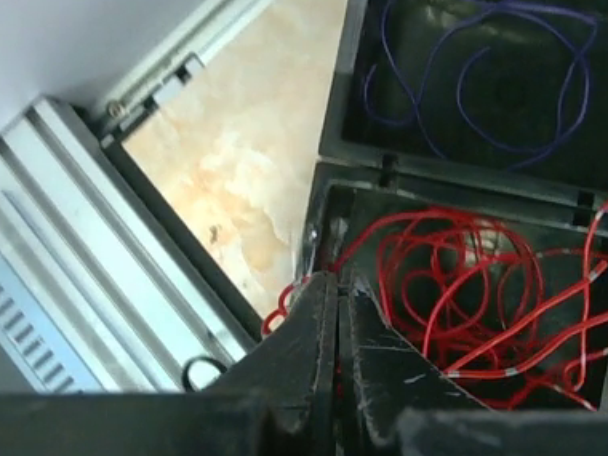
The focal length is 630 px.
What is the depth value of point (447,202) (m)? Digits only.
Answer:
0.282
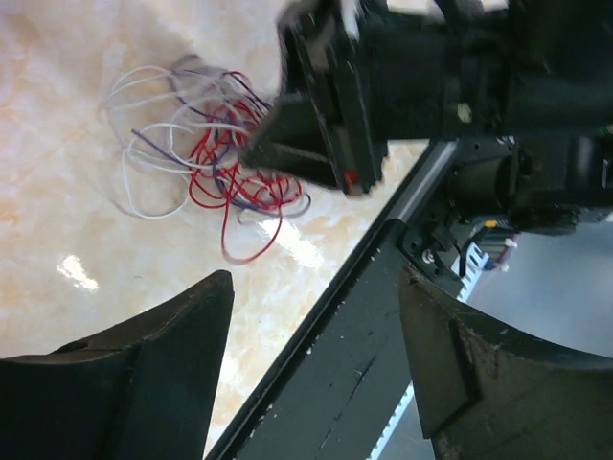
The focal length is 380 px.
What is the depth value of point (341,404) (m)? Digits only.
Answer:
0.329
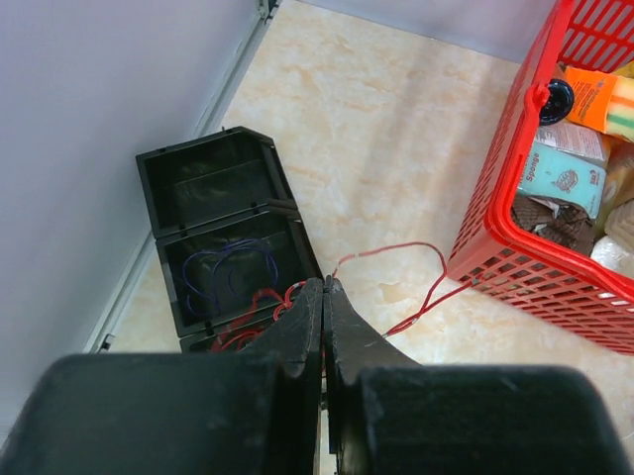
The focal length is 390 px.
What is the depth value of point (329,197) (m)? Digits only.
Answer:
0.566
